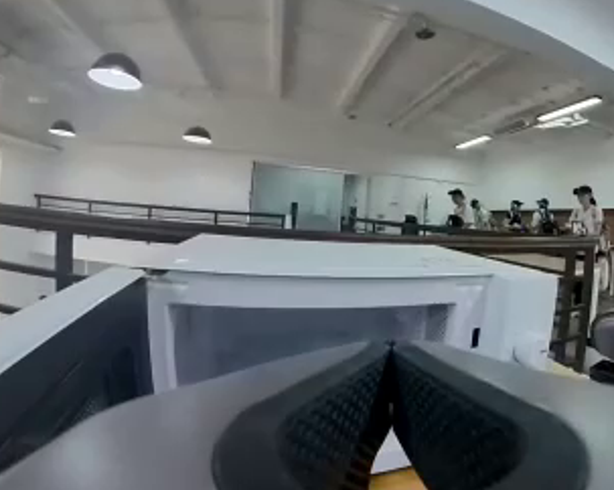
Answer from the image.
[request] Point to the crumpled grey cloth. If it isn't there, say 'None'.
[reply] None
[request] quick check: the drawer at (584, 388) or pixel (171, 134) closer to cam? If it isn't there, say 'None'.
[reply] None
[request] Distance of the microwave at (290, 300) from the lens? If it isn't there, say 'None'.
[reply] about 0.9 feet
[request] Range to pixel (349, 355)?
[reply] about 0.3 feet
